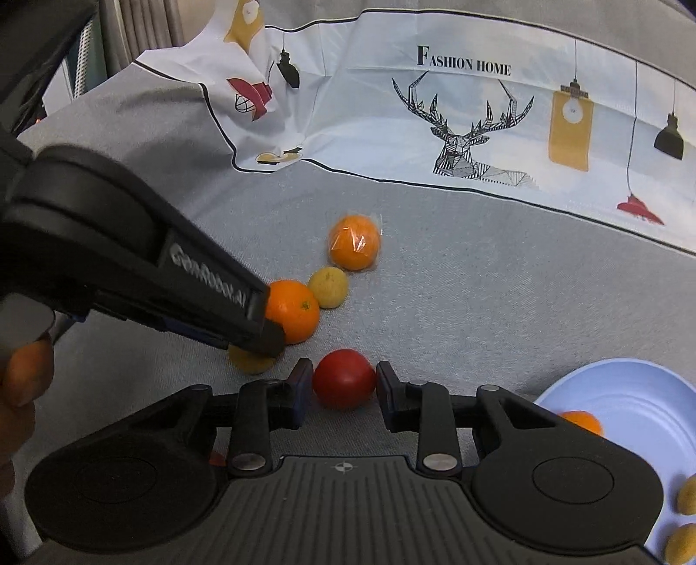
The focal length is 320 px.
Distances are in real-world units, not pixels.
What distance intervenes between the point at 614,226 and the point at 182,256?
376 mm

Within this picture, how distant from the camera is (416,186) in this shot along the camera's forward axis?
31.7 cm

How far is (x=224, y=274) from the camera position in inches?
3.44

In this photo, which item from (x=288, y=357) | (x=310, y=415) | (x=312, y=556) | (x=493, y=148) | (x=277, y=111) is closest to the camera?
(x=312, y=556)

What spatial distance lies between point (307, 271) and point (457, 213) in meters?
0.15

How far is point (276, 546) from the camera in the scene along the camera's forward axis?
3.6cm

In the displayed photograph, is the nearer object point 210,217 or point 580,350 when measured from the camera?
point 580,350

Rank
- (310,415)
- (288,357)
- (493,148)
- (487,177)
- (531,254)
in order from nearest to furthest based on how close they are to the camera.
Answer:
(310,415)
(288,357)
(531,254)
(487,177)
(493,148)

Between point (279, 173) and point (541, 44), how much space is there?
1.259 feet

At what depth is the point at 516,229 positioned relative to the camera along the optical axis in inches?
10.22

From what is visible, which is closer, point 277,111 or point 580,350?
point 580,350

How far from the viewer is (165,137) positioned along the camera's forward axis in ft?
0.84

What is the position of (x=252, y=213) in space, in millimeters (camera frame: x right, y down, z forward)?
(-90, -75, 297)

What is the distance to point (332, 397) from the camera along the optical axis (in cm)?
13.5

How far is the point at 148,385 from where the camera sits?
0.18 m

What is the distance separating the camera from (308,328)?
192 mm

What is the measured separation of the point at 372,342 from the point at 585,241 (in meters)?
0.23

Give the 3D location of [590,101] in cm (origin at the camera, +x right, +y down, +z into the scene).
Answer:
(32.2, -24.9, 28.0)

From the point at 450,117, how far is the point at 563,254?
0.857ft

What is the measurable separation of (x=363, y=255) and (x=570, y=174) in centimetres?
31.4

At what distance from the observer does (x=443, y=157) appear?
369 millimetres

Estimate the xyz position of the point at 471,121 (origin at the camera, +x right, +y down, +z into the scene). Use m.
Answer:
(0.172, -0.231, 0.376)
